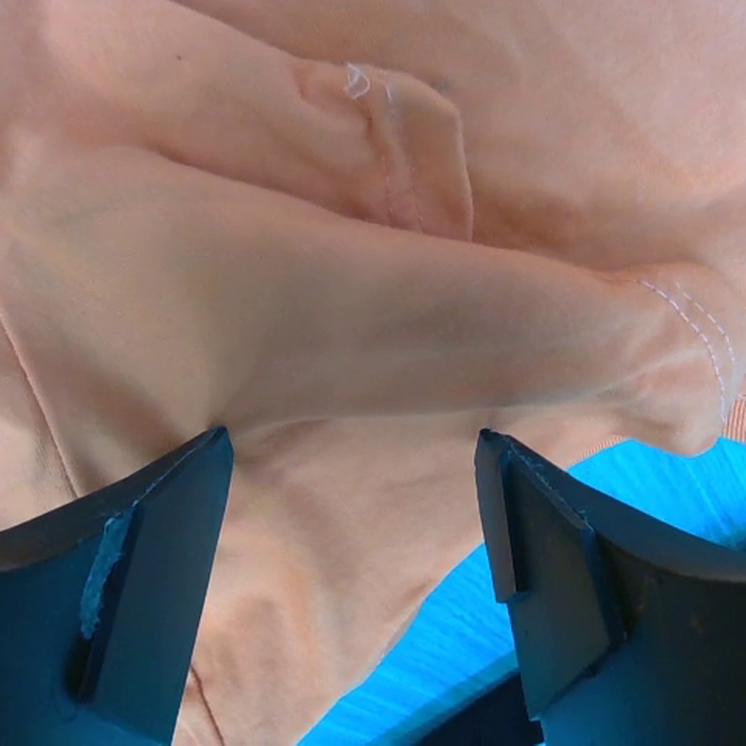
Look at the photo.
Q: Can you tell me the distance from the gripper's fingers to the cloth located at [356, 233]?
(A) 5.2 cm (B) 7.7 cm (C) 3.5 cm
A: A
